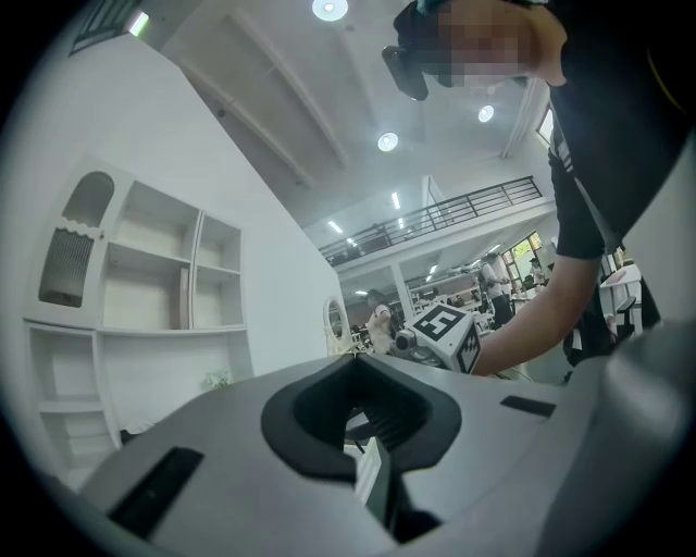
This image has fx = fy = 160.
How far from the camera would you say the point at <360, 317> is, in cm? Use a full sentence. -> The range from the camera to the point at <360, 317> is 500.7cm.
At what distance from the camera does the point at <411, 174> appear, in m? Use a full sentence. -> In this image, the depth of the point at <411, 174> is roughly 4.510m.
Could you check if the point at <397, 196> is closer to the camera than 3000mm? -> no
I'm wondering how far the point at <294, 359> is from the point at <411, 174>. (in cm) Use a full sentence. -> The straight-line distance between the point at <411, 174> and the point at <294, 359> is 561.8cm.
